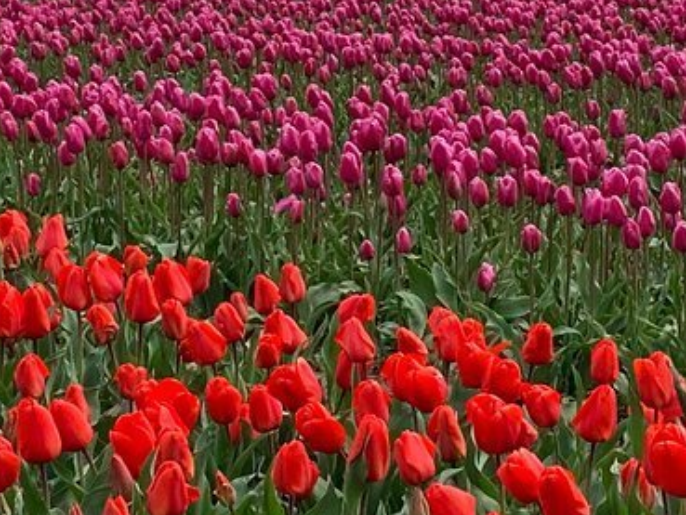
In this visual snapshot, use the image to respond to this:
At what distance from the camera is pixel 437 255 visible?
6890 millimetres

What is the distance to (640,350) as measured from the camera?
551cm

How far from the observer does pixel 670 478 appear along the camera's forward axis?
3002 millimetres

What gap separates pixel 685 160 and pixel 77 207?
324 centimetres

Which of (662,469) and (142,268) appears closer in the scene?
(662,469)

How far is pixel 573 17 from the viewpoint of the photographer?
1439 cm

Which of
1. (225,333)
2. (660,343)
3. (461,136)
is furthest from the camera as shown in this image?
(461,136)

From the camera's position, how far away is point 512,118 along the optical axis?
7.86m

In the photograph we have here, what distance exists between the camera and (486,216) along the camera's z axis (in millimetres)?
7840

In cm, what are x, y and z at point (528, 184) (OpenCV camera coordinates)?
(77, -30, 643)

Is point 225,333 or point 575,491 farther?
point 225,333

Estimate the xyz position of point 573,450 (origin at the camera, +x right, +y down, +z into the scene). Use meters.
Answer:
(0.61, 0.51, 4.12)

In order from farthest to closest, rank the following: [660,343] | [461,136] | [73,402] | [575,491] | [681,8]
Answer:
[681,8]
[461,136]
[660,343]
[73,402]
[575,491]

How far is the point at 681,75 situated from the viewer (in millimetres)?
10707

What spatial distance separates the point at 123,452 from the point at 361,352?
920mm

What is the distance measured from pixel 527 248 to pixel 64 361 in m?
1.98

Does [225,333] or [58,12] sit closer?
[225,333]

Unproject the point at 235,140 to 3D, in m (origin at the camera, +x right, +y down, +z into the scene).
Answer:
(-0.50, -0.55, 7.29)

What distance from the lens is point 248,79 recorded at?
13.0 m

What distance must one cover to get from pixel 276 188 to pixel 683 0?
755cm

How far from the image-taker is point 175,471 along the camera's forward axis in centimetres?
302

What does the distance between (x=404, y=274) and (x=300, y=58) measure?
189 inches

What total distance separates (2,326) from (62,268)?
73cm
